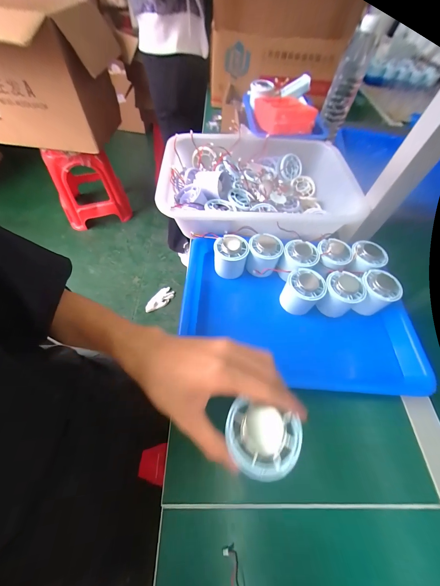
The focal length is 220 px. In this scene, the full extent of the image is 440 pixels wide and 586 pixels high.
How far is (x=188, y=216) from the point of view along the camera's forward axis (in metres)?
0.340

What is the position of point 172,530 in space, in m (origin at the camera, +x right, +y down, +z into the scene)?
(-0.048, 0.240, 0.224)

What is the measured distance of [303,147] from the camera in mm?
482

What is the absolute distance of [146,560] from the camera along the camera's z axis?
0.273 meters

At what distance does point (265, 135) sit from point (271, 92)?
0.552ft

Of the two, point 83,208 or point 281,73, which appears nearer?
point 281,73

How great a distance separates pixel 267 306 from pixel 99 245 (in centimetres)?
124.8

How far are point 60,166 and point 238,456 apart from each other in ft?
4.771

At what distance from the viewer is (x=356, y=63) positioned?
0.489 meters

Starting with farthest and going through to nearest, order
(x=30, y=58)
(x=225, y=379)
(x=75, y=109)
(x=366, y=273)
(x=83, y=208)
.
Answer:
(x=83, y=208) > (x=75, y=109) > (x=30, y=58) > (x=366, y=273) > (x=225, y=379)

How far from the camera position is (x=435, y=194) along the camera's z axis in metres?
0.397

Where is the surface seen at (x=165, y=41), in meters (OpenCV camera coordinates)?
(-0.174, -0.797, 0.703)

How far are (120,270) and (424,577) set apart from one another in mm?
1382

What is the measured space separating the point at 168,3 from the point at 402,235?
0.910 m

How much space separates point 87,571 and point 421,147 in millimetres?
658

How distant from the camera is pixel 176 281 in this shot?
3.983 feet

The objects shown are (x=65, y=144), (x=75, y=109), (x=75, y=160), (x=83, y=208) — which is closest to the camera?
(x=75, y=109)

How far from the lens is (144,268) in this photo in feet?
4.245

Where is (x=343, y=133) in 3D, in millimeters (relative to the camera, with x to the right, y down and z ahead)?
(315, -410, 570)

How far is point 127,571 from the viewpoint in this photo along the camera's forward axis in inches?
10.41

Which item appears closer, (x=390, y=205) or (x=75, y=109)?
(x=390, y=205)

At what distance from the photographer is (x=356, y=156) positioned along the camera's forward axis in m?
0.614

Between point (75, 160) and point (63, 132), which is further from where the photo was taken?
point (75, 160)
